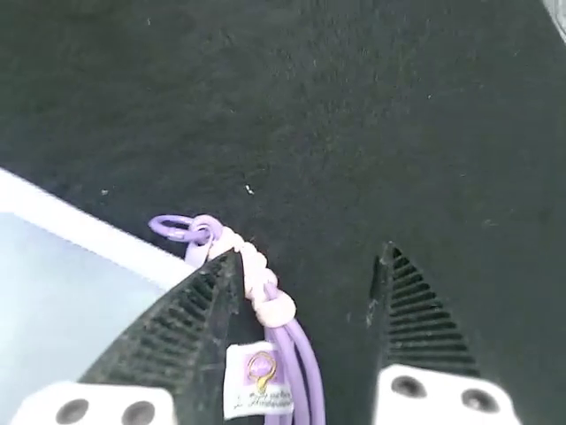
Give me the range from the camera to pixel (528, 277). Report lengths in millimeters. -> 223 mm
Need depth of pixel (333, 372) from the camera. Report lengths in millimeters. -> 187 mm
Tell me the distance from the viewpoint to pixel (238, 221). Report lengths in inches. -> 7.2 in
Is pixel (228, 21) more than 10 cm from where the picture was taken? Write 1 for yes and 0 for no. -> 1
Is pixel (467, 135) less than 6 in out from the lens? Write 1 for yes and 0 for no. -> 0
